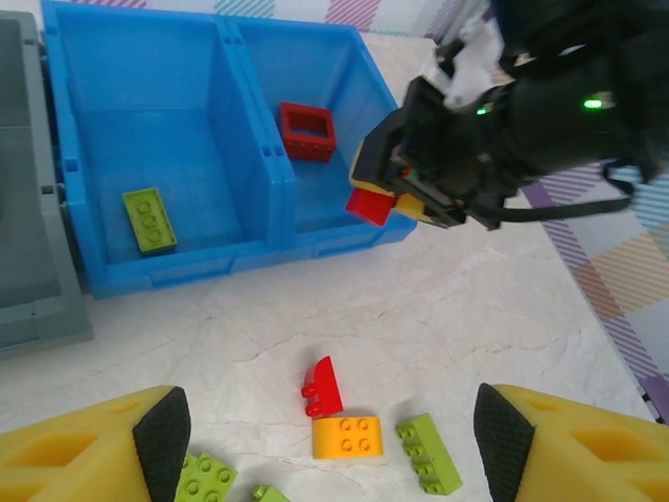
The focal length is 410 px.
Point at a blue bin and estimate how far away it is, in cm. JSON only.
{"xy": [272, 199], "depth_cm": 33.4}
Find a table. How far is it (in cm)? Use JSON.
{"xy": [210, 323], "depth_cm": 37.0}
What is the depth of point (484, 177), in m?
0.24
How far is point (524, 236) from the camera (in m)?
0.56
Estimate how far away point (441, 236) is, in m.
0.51
